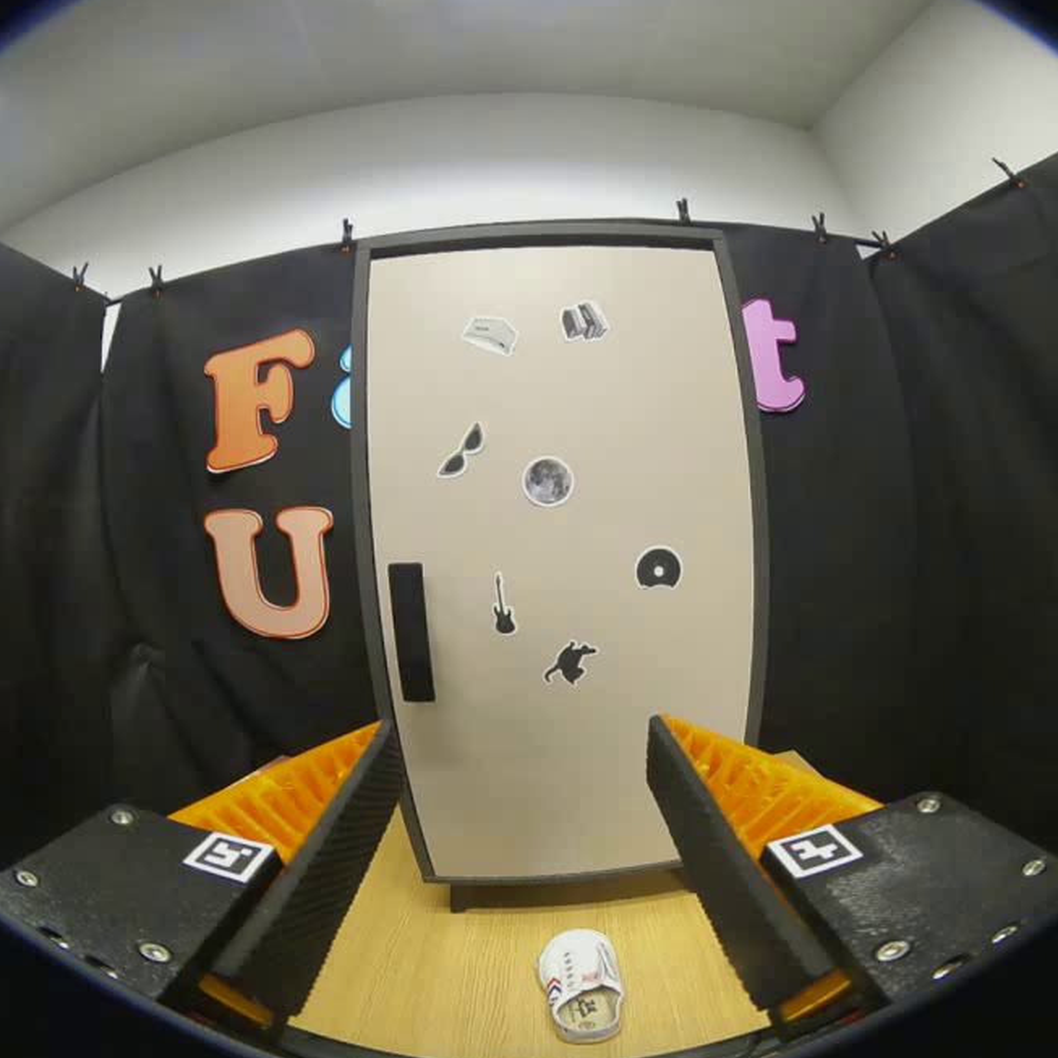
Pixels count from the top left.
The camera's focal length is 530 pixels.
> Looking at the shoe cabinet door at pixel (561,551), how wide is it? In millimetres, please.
379 mm
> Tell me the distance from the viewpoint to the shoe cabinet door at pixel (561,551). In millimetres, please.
481 mm
